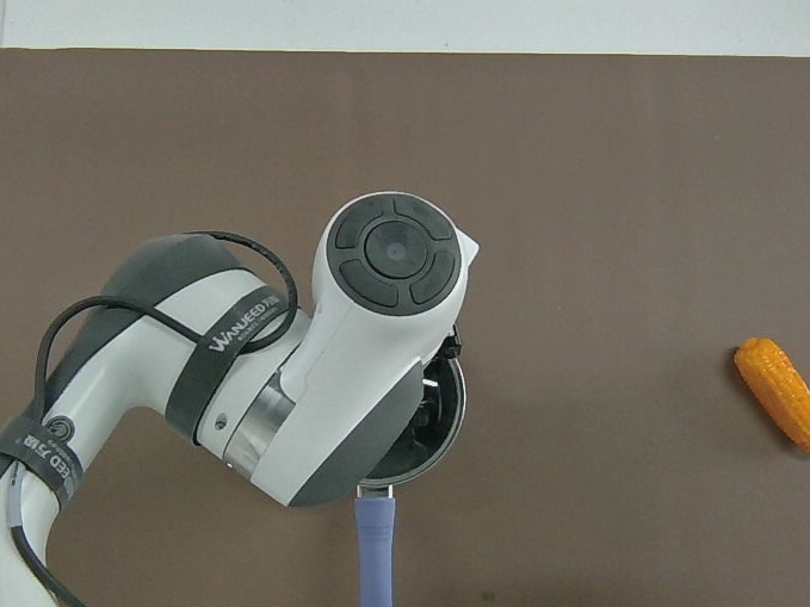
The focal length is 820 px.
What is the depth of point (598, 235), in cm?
89.9
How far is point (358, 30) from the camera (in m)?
0.940
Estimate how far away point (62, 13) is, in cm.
93.3
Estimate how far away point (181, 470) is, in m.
0.861
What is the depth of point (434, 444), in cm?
81.8
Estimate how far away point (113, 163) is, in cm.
90.9
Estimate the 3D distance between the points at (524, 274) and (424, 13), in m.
0.326
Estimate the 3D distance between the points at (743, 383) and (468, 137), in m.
0.402
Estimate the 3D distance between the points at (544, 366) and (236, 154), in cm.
41.5
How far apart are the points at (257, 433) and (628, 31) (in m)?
0.761
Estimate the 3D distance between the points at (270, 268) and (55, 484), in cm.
51.3
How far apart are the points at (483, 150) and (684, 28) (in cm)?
27.7
